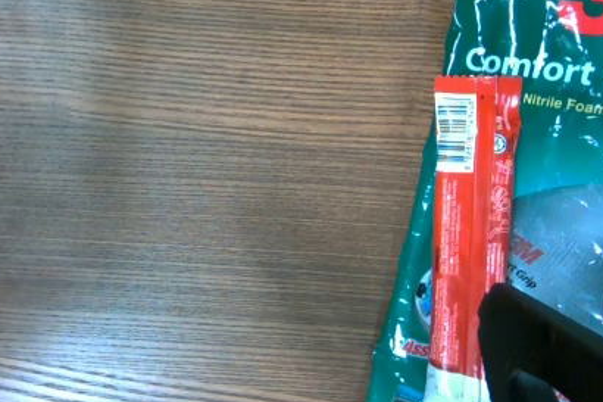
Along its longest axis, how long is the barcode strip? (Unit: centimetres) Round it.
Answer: Around 3 cm
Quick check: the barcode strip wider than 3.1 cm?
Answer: Nope
